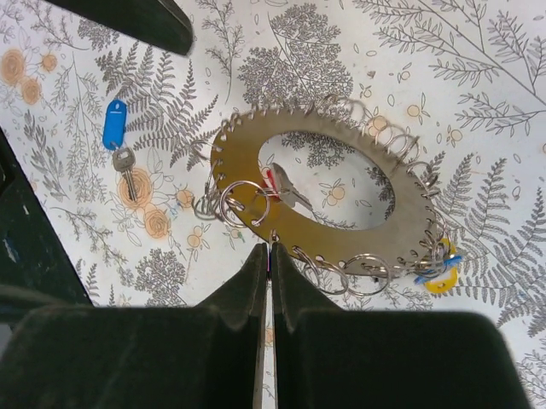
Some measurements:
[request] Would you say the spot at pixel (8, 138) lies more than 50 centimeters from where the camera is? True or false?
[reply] False
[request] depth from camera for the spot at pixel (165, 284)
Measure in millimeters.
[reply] About 313 millimeters
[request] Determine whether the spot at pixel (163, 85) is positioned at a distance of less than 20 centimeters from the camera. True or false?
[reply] False
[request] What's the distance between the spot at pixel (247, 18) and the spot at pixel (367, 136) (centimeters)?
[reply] About 14.3 centimeters
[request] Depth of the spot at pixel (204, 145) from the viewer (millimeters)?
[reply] About 295 millimeters
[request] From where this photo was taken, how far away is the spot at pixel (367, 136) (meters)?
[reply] About 0.248 meters
